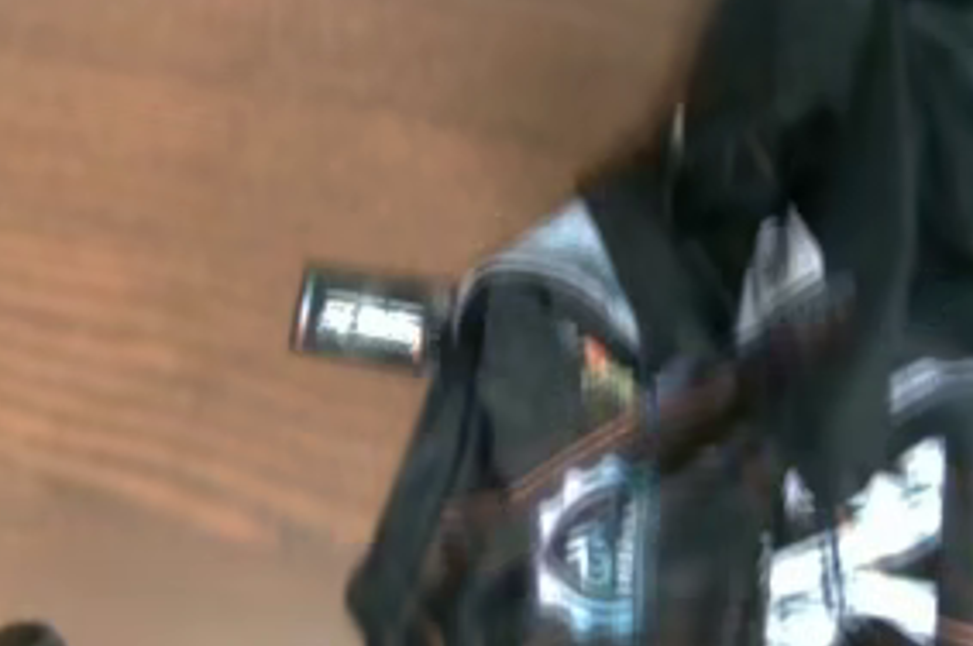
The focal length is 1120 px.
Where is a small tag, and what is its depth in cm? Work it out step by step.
Position in the image: (366, 317)
Endpoints: (296, 306), (442, 329)
Apparent span = √((442 - 296)² + (329 - 306)²) = 148 px
Physical span ≈ 4.8 cm
Distance = focal length · physical span / apparent span = 1120 · 4.8 / 148 = 36.3 cm
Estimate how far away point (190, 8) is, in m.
0.392
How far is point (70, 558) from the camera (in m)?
0.354
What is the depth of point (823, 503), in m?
0.334
